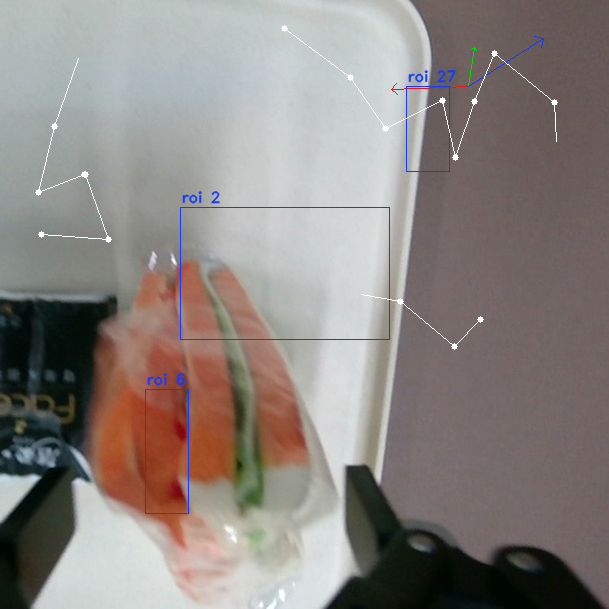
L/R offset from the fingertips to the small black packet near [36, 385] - 6.9cm to the left.
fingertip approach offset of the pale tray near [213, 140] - 6.4cm.
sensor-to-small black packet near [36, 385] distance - 18.5cm.
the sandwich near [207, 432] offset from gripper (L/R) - 0.1cm to the left.
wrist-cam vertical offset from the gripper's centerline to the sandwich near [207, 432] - 1.8cm up.
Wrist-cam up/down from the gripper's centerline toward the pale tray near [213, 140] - Up.
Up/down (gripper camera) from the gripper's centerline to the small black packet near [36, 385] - Up.
